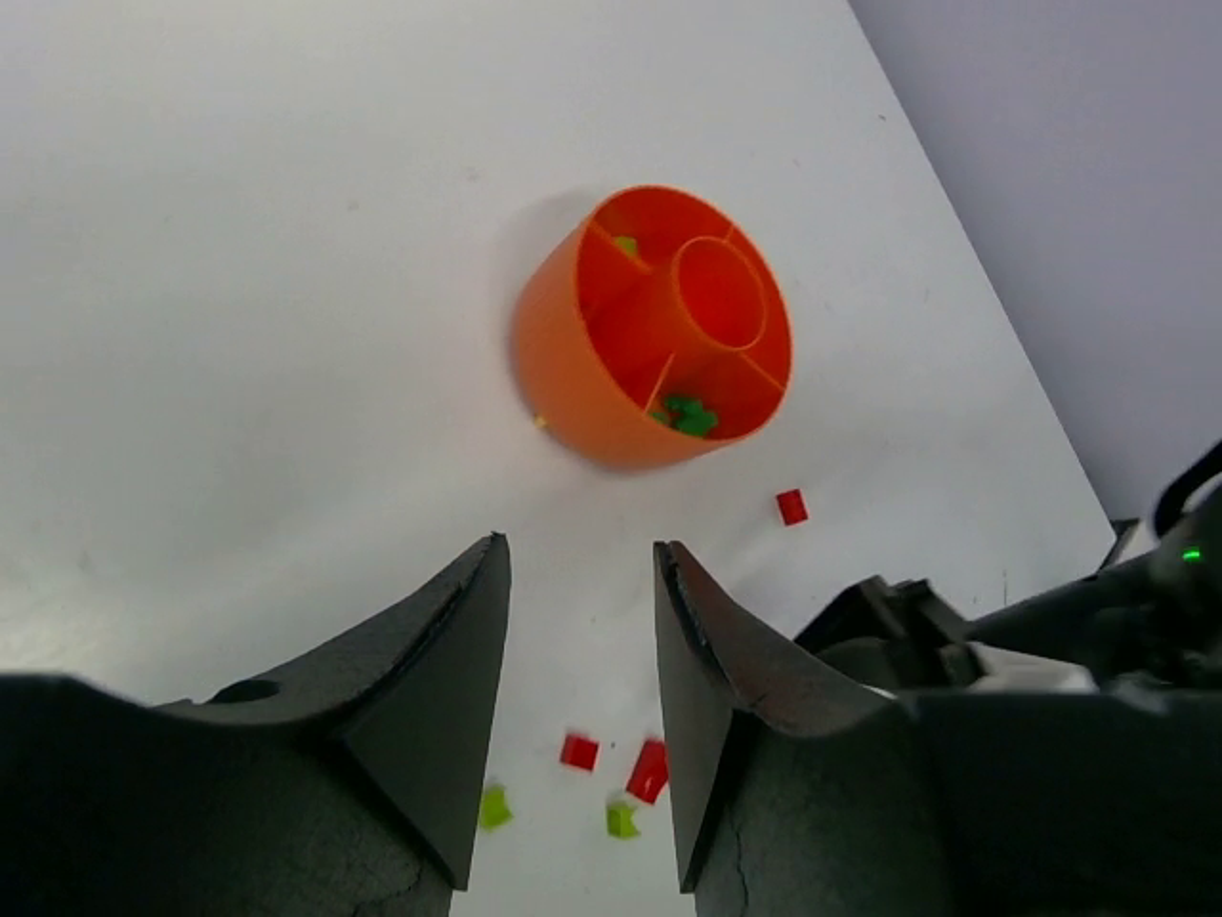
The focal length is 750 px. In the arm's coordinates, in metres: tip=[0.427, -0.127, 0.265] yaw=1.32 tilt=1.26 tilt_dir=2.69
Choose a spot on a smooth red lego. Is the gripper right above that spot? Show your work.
Smooth red lego: at (652, 772)
Going straight down, the gripper lands at: (327, 641)
Gap right in the picture ≈ 0.188 m
Gap up in the picture ≈ -0.063 m
Picture right, in the arm's axes = (cos(yaw), sin(yaw)) = (cos(1.32), sin(1.32)) = (0.248, 0.969)
Picture up, in the arm's axes = (-sin(yaw), cos(yaw)) = (-0.969, 0.248)
Move = gap right × picture right + gap up × picture up = 0.188 × (0.248, 0.969) + (-0.063) × (-0.969, 0.248) = (0.108, 0.167) m
New position = tip + move = (0.427, -0.127) + (0.108, 0.167) = (0.535, 0.040) m
Distance to move = √(0.108² + 0.167²) = 0.199 m
Lined up (within 0.02 m)? 0.199 ≥ 0.02, so no
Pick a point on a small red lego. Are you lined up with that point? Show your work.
Small red lego: at (579, 753)
Going straight down, the gripper lands at: (327, 641)
Gap right in the picture ≈ 0.138 m
Gap up in the picture ≈ -0.052 m
Picture right, in the arm's axes = (cos(yaw), sin(yaw)) = (cos(1.32), sin(1.32)) = (0.248, 0.969)
Picture up, in the arm's axes = (-sin(yaw), cos(yaw)) = (-0.969, 0.248)
Move = gap right × picture right + gap up × picture up = 0.138 × (0.248, 0.969) + (-0.052) × (-0.969, 0.248) = (0.085, 0.121) m
New position = tip + move = (0.427, -0.127) + (0.085, 0.121) = (0.512, -0.006) m
Distance to move = √(0.085² + 0.121²) = 0.148 m
Lined up (within 0.02 m)? 0.148 ≥ 0.02, so no
